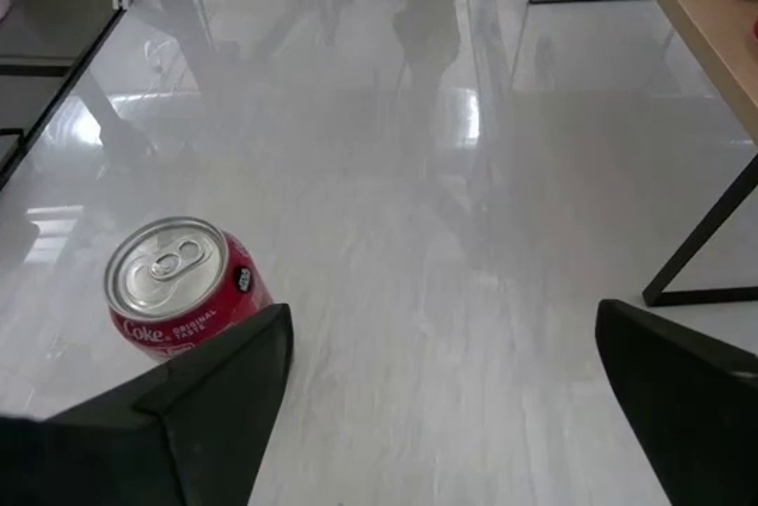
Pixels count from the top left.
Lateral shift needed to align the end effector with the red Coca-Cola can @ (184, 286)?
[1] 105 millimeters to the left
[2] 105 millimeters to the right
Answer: [1]
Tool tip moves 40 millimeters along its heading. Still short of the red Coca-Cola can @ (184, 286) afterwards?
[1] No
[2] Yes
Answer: [2]
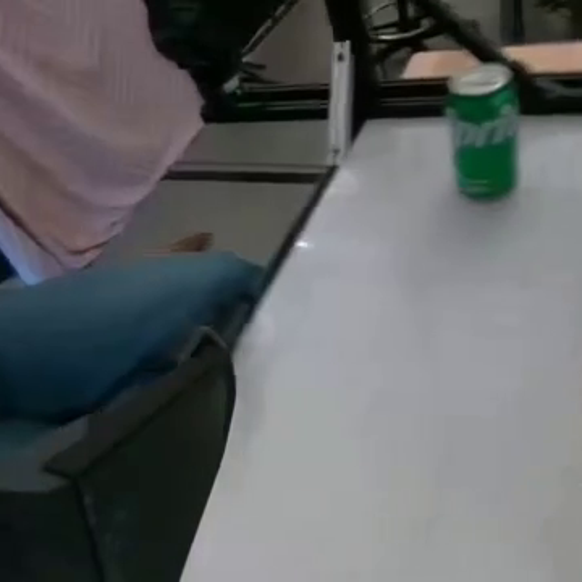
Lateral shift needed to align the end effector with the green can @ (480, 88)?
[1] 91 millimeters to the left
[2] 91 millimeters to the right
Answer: [2]
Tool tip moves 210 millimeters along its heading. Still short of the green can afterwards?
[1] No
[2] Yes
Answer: [2]
